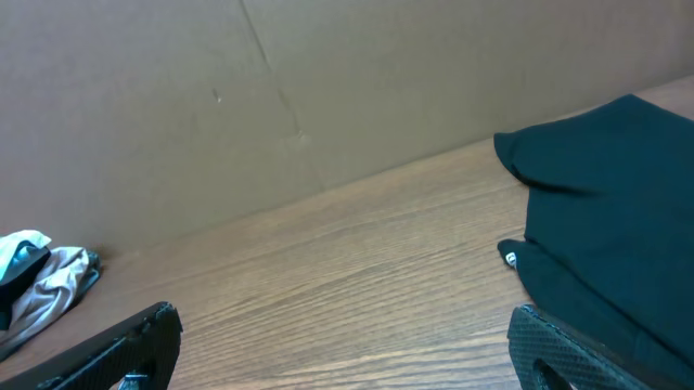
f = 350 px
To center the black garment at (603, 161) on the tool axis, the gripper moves 29.4 cm right and 6.1 cm down.
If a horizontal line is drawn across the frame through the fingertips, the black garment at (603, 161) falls above it.
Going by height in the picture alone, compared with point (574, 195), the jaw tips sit lower.
